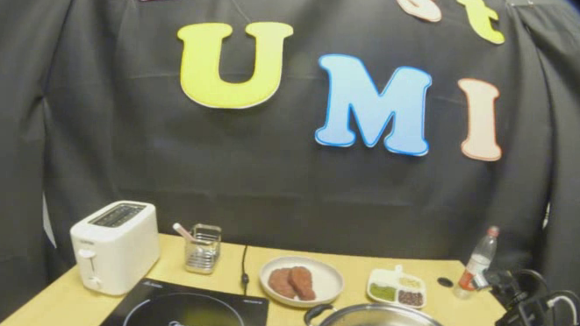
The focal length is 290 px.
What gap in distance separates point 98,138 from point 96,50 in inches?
14.80

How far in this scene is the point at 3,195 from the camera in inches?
20.44

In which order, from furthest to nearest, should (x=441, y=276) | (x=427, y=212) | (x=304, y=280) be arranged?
(x=427, y=212)
(x=441, y=276)
(x=304, y=280)

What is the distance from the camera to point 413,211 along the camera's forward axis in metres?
0.875

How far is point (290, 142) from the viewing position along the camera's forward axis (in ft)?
2.725

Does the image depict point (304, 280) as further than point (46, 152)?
No

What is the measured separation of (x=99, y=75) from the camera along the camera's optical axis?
2.491 feet

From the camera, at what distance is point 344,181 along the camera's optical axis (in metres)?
0.852

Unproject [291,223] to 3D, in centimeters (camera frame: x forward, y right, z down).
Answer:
(86.5, 0.8, 21.7)

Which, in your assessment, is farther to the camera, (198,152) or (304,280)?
(198,152)

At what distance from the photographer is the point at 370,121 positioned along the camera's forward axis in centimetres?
83.0

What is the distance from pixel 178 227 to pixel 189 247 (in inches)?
3.51

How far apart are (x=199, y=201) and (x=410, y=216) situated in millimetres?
703

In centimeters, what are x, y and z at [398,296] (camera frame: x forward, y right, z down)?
(60.5, 29.7, 36.7)

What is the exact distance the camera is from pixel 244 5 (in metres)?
0.769

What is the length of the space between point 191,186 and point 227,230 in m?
0.203

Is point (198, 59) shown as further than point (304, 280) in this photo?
Yes

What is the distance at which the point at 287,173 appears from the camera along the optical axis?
2.766 feet

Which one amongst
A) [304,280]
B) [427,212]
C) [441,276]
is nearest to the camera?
[304,280]

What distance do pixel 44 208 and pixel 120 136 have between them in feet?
1.561

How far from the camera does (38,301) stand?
0.339 metres

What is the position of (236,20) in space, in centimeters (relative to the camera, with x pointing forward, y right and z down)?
(77.3, -14.1, -52.1)

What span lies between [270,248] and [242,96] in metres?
0.550
